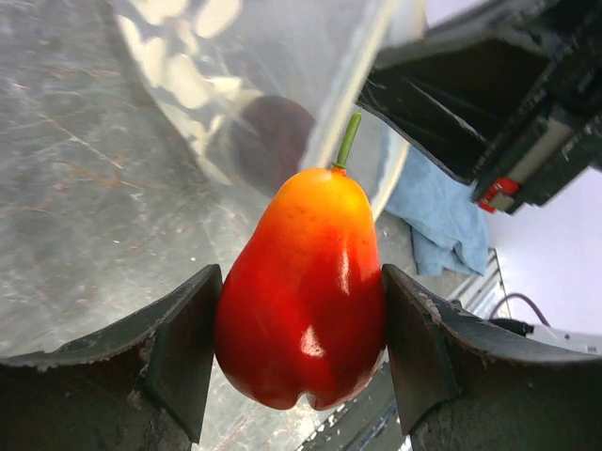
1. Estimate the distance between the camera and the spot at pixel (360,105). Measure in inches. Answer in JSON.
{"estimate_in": 7.0}
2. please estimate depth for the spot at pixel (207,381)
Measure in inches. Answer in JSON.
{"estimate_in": 4.8}
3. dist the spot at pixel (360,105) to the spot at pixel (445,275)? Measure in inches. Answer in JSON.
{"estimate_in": 19.8}
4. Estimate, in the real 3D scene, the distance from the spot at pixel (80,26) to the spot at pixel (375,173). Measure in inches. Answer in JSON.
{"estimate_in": 9.7}
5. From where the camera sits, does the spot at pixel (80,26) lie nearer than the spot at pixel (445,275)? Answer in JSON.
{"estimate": true}
